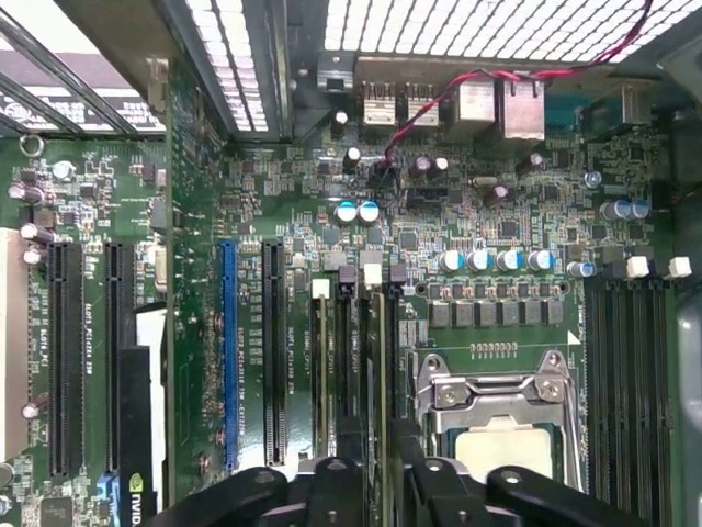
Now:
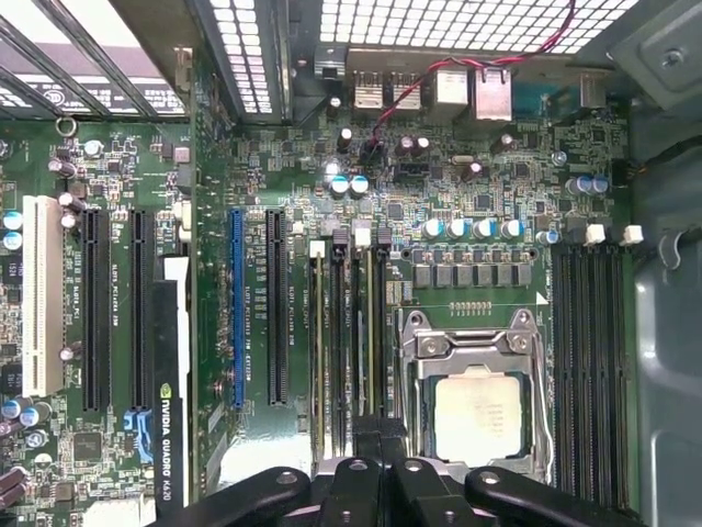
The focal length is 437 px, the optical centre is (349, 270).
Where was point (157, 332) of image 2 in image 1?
[125, 409]
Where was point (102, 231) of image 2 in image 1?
[73, 266]
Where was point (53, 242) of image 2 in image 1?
[15, 279]
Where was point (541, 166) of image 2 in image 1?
[572, 188]
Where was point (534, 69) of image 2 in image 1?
[570, 80]
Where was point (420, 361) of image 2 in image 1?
[438, 413]
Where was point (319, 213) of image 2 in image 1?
[323, 243]
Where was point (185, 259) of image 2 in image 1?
[162, 317]
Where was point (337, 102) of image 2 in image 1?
[343, 117]
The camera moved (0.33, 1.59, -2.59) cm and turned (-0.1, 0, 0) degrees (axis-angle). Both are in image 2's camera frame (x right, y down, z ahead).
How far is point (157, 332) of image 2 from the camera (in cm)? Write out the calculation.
In image 1: (125, 409)
Lens distortion: small
Without the rotation = (125, 409) rotated by (0.1, 0, 0) degrees = (125, 408)
Parallax in y = 408 − 332 = 76 px
Pixels from centre = 408 − 270 = 138 px
Depth = (focal length × move down − pixels from centre × move ahead) ÷ parallax = (437 × 1.59 − 138 × (-2.59)) ÷ 76 = (694.83 − (-357.42)) ÷ 76 = 1052.25 ÷ 76 = 13.8 cm
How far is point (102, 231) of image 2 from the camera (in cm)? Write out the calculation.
In image 1: (73, 266)
Lens distortion: small
Without the rotation = (73, 266) rotated by (0.1, 0, 0) degrees = (73, 265)
Parallax in y = 265 − 231 = 34 px
Pixels from centre = 265 − 270 = -5 px
Depth = (focal length × move down − pixels from centre × move ahead) ÷ parallax = (437 × 1.59 − (-5) × (-2.59)) ÷ 34 = (694.83 − 12.95) ÷ 34 = 681.88 ÷ 34 = 20.1 cm
